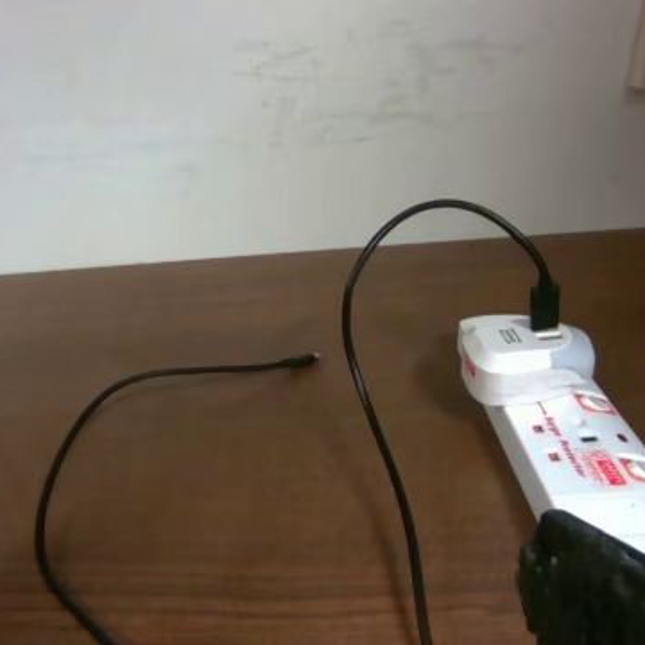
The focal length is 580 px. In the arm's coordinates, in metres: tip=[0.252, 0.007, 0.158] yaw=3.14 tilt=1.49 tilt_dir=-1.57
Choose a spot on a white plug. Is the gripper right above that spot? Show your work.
White plug: at (590, 473)
Where the gripper would land: below the image
Error right in the image ≈ 0.151 m
Error up in the image ≈ 0.149 m
Image right, in the arm's axes = (cos(yaw), sin(yaw)) = (cos(3.14), sin(3.14)) = (-1.000, 0.002)
Image up, in the arm's axes = (-sin(yaw), cos(yaw)) = (-0.002, -1.000)
Move = error right · image right + error up · image up = 0.151 · (-1.000, 0.002) + 0.149 · (-0.002, -1.000) = (-0.151, -0.149) m
Goal = tip + move = (0.252, 0.007) + (-0.151, -0.149) = (0.101, -0.142) m
Distance to move = √((-0.151)² + (-0.149)²) = 0.212 m
Lined up (within 0.02 m)? 0.212 ≥ 0.02, so no
